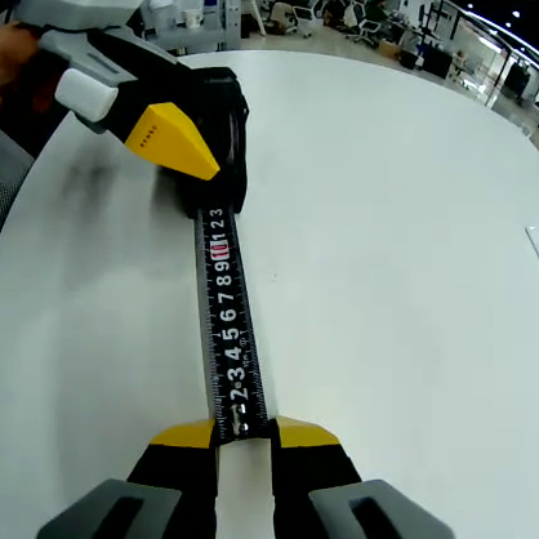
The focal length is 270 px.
Query: Could you tell me whether the tape measure at [232, 364] would fit into a gap 0.038 m wide? Return a boolean.
Result: true
Query: Looking at this photo, what's the depth of the tape measure at [232, 364], in m? A rough figure will do. Digits only.
Result: 0.13
